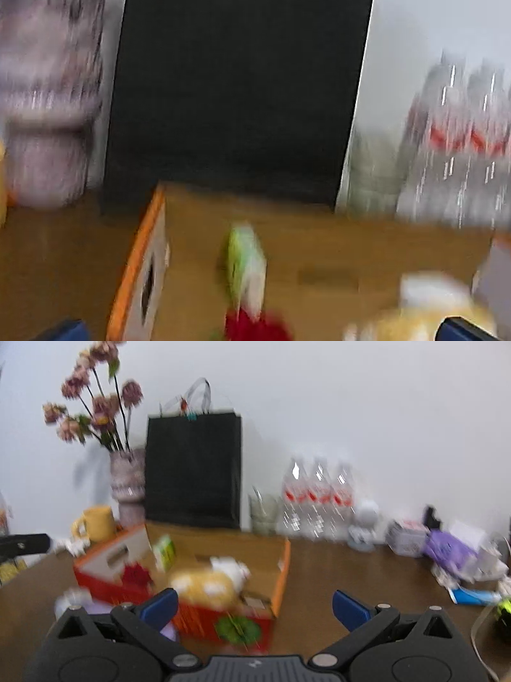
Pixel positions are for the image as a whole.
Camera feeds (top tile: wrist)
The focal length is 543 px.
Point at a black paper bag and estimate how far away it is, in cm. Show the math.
Location: (238, 67)
Edge pixels: (117, 59), (356, 94)
Size in pixels = √((356 - 117)² + (94 - 59)²) = 242 px
Real size ≈ 25.2 cm
Distance = focal length · real size / size in pixels = 543 · 25.2 / 242 = 56.5 cm
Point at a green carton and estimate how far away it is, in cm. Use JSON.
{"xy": [246, 263], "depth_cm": 42.1}
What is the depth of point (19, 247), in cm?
47.7
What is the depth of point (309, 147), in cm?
57.6
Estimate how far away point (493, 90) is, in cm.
66.6
